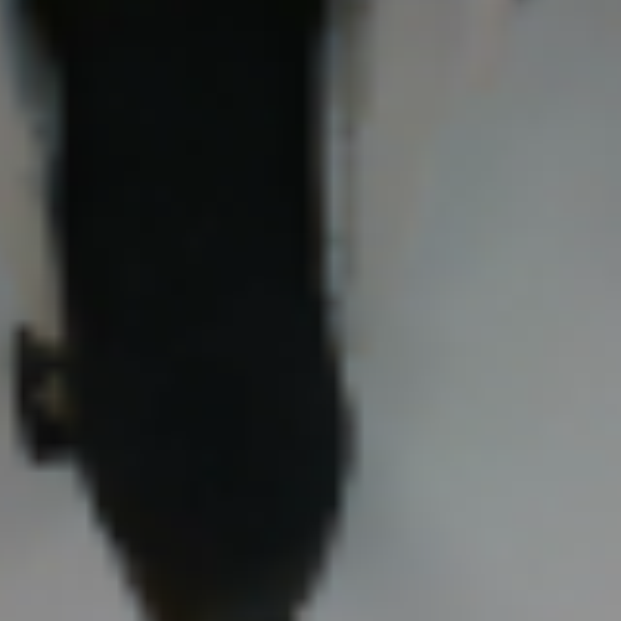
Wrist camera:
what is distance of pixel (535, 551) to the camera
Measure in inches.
approximately 12.0 in
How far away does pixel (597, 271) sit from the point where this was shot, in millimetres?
approximately 281 mm
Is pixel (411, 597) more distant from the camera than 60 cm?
no
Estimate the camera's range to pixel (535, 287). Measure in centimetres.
approximately 28.0 cm
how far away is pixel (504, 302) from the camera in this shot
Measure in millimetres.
approximately 280 mm
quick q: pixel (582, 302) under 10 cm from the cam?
no
